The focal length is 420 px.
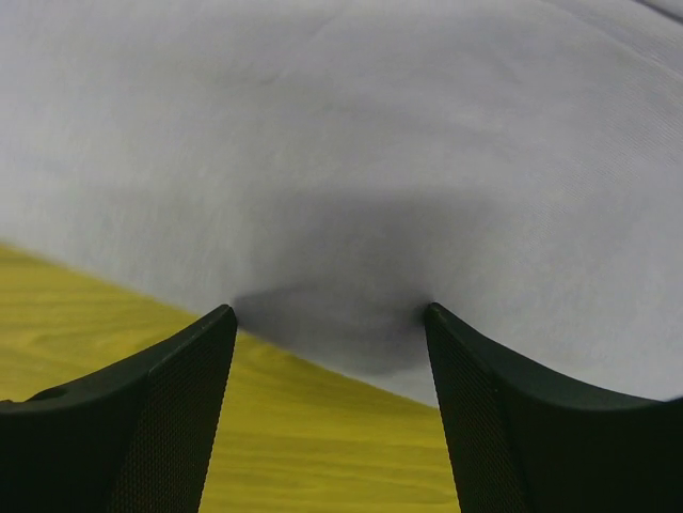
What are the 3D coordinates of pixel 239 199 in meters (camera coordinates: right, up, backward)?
(-0.035, 0.020, -0.139)

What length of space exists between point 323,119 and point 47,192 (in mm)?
100

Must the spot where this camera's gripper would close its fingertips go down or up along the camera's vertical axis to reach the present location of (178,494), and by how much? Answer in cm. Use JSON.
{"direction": "down", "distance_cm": 3.7}

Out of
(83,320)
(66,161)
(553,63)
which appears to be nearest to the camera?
(553,63)

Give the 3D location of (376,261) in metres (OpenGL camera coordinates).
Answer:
(0.011, -0.001, -0.144)

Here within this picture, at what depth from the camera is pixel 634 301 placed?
5.56 inches

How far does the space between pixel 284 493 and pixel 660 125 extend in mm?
207

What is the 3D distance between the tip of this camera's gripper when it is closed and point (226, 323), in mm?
35

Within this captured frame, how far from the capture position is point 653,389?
0.510 ft

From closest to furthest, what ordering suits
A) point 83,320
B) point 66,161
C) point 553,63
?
point 553,63
point 66,161
point 83,320

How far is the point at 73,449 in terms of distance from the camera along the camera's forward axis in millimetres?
62

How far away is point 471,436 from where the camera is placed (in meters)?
0.099

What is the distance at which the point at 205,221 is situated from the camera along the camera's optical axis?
0.144 metres

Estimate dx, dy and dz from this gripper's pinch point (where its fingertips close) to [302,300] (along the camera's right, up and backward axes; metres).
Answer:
(-0.009, 0.004, -0.005)

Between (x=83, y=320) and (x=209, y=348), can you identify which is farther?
(x=83, y=320)

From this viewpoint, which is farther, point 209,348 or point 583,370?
point 583,370

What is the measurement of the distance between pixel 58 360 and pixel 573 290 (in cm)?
20.6

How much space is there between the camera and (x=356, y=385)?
16.8 cm

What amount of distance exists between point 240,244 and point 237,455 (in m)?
0.106

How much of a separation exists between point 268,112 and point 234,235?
0.043 metres

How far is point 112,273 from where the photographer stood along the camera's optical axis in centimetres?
15.6

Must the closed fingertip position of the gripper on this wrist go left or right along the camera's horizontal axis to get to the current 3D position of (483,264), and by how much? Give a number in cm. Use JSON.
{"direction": "right", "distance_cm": 5.3}

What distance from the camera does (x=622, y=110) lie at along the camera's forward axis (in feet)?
0.381

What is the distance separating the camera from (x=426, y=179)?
13.1 cm

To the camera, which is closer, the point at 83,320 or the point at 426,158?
the point at 426,158

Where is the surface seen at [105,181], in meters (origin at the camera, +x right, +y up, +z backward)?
(-0.081, 0.026, -0.140)

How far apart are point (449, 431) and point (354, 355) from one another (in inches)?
2.02
